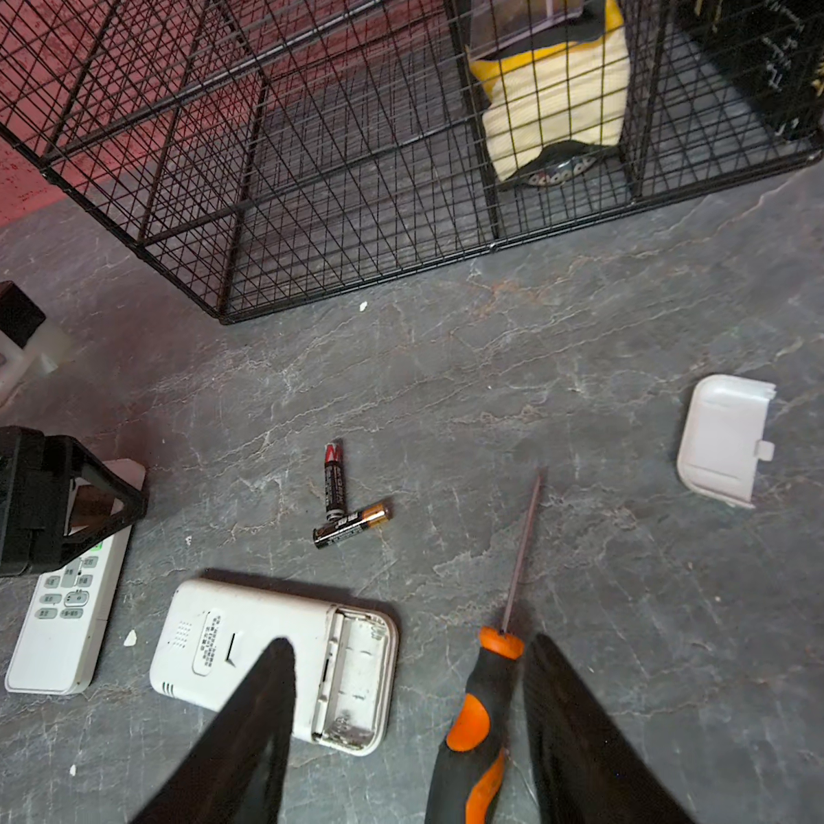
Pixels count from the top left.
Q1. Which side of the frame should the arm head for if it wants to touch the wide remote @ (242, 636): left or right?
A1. left

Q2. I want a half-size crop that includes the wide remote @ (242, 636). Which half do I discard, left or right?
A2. right

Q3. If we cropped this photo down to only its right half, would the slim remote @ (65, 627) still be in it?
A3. no

